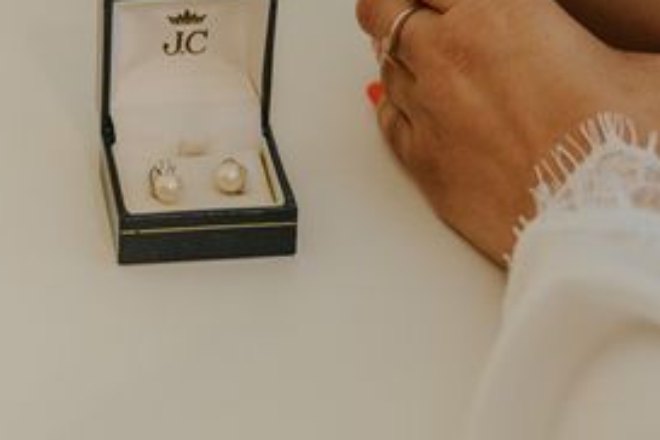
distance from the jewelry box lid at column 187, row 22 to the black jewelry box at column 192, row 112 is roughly 0.03 m
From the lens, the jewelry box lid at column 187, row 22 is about 0.77 m away.
